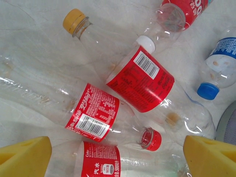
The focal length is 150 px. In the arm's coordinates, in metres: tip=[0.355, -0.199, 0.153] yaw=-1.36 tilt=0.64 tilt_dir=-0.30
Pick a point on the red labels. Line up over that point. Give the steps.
Red labels: at (94, 112)
Spot straight below the gripper: (94, 126)
Error right in the image ~ -0.001 m
Error up in the image ~ 0.016 m
Image right, in the arm's axes = (cos(yaw), sin(yaw)) = (cos(-1.36), sin(-1.36)) = (0.209, -0.978)
Image up, in the arm's axes = (-sin(yaw), cos(yaw)) = (0.978, 0.209)
Move = error right * image right + error up * image up = -0.001 * (0.209, -0.978) + 0.016 * (0.978, 0.209) = (0.015, 0.004) m
Goal = tip + move = (0.355, -0.199) + (0.015, 0.004) = (0.370, -0.195) m
Distance to move = sqrt(0.015**2 + 0.004**2) = 0.016 m
Already lined up (within 0.02 m)? 0.016 < 0.02, so yes
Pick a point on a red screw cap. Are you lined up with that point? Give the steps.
Red screw cap: at (156, 141)
Spot straight below the gripper: (94, 126)
Error right in the image ~ 0.088 m
Error up in the image ~ -0.027 m
Image right, in the arm's axes = (cos(yaw), sin(yaw)) = (cos(-1.36), sin(-1.36)) = (0.209, -0.978)
Image up, in the arm's axes = (-sin(yaw), cos(yaw)) = (0.978, 0.209)
Move = error right * image right + error up * image up = 0.088 * (0.209, -0.978) + (-0.027) * (0.978, 0.209) = (-0.008, -0.092) m
Goal = tip + move = (0.355, -0.199) + (-0.008, -0.092) = (0.347, -0.291) m
Distance to move = sqrt((-0.008)**2 + (-0.092)**2) = 0.092 m
Lined up (within 0.02 m)? 0.092 >= 0.02, so no
